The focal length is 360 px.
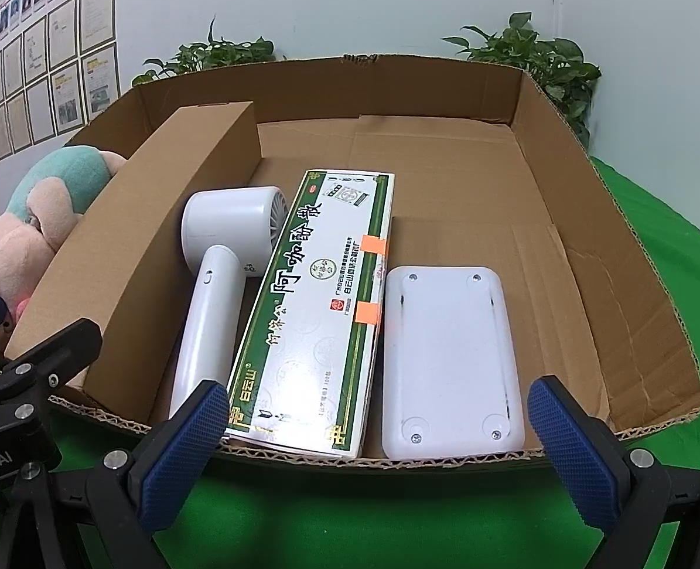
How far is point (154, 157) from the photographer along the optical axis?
0.223 meters

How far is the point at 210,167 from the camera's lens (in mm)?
224

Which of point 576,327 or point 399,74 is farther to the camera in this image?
point 399,74

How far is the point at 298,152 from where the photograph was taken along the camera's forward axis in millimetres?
318

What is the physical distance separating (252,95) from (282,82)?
0.036 meters

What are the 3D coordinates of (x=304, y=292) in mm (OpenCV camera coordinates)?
(-21, 4, 171)

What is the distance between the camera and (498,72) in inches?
11.76

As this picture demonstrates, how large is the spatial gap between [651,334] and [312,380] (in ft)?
0.539

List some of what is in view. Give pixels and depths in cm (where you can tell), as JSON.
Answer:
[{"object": "white hair dryer", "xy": [218, 292], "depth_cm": 17.3}, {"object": "green-and-white carton", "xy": [318, 303], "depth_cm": 16.6}, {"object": "long brown box", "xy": [142, 233], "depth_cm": 17.2}, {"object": "plush toy", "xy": [25, 227]}, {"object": "cardboard tray", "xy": [634, 280], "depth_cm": 14.9}]

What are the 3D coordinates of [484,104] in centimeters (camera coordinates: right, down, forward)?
(13.8, -18.9, 32.9)

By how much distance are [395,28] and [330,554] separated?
126.9cm

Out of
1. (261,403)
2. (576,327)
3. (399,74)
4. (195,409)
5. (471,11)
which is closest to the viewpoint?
(195,409)

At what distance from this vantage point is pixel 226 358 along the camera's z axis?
164 millimetres

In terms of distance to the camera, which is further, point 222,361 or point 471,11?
point 471,11

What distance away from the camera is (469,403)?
13.7cm

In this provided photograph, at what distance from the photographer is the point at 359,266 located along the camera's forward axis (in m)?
0.178

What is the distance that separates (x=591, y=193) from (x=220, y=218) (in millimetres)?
226

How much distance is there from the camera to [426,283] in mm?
178
